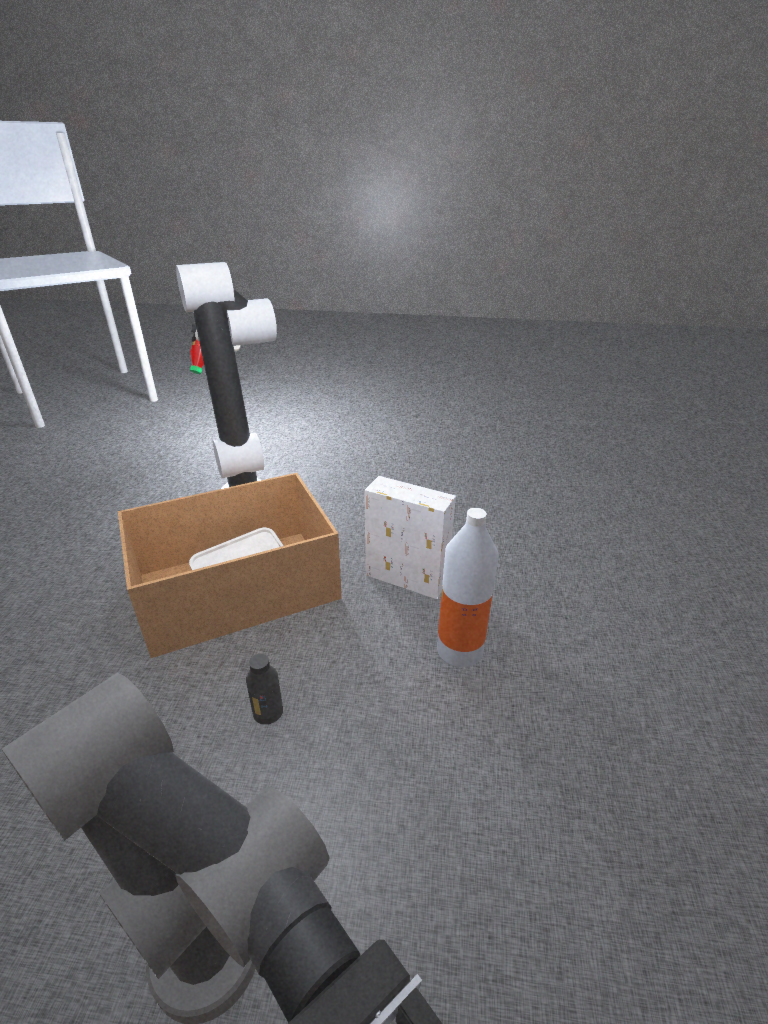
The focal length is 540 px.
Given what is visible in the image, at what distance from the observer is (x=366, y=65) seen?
249.6 centimetres

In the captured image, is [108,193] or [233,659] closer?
[233,659]

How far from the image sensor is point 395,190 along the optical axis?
9.046 feet

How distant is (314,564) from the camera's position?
105.9 cm

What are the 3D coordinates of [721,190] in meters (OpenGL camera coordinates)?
(1.607, 1.530, -2.579)

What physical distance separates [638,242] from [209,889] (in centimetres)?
318.3

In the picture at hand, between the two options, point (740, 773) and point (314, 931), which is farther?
point (740, 773)

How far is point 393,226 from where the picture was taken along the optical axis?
284.9 cm

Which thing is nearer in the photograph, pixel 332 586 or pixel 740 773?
pixel 740 773

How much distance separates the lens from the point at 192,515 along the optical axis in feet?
3.853

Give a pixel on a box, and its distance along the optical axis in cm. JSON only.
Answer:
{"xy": [407, 534], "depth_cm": 108.6}

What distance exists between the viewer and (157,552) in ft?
3.883

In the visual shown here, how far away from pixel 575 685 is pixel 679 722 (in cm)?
16.8

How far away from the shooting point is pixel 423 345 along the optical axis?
260.1 cm

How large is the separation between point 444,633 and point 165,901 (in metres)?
0.585

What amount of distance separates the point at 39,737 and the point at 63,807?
59 millimetres

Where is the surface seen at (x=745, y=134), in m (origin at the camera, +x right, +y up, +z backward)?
(1.637, 1.710, -2.453)

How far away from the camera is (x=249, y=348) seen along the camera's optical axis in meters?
2.544
